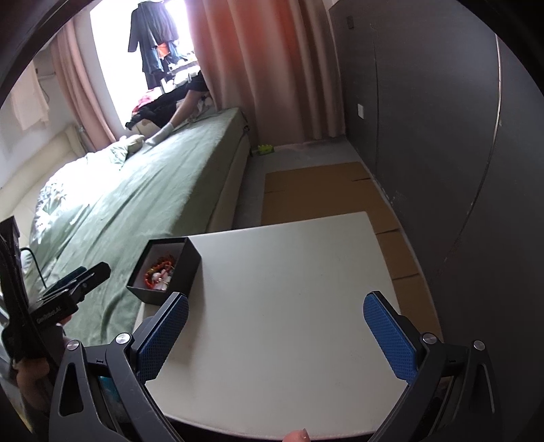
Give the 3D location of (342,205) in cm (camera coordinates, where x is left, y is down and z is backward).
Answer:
(-35.0, -14.9, -105.1)

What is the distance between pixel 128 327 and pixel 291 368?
0.309 meters

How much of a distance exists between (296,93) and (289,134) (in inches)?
14.10

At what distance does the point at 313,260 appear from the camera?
1.091 ft

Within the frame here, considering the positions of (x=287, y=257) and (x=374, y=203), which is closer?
(x=287, y=257)

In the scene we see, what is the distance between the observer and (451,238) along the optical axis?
48.5cm

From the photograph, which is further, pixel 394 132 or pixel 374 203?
pixel 374 203

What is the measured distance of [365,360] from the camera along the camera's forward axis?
8.20 inches

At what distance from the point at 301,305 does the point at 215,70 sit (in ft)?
5.487

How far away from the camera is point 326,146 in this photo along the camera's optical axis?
1564 mm

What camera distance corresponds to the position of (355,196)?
3.533 ft

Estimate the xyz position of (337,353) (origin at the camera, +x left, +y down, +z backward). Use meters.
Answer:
(-0.078, 0.150, -0.225)

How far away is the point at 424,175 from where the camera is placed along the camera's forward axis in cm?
59.9

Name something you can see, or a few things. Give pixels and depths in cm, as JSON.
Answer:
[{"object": "table", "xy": [289, 323], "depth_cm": 26.8}, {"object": "jewelry", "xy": [160, 272], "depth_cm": 34.3}]

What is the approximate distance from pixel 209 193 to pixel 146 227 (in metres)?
0.298

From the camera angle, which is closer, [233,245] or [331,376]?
[331,376]

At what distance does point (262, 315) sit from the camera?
0.935 feet

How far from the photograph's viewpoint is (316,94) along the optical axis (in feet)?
4.200
